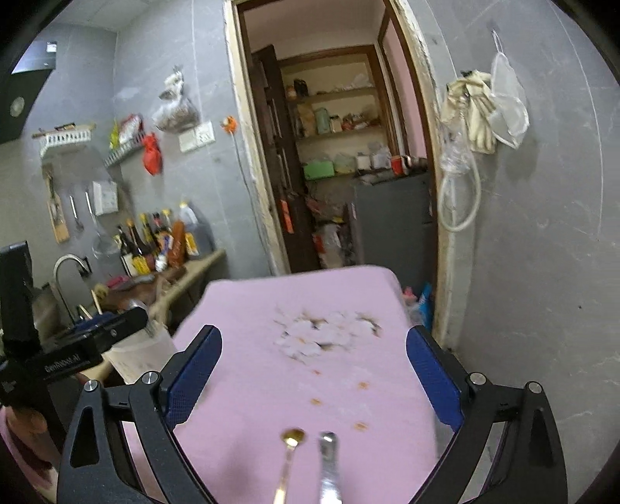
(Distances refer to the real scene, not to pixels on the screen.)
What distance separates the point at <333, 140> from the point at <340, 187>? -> 44.9 cm
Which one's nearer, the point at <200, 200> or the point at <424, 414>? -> the point at <424, 414>
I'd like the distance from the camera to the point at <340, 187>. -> 206.0 cm
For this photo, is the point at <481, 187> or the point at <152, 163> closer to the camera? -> the point at <481, 187>
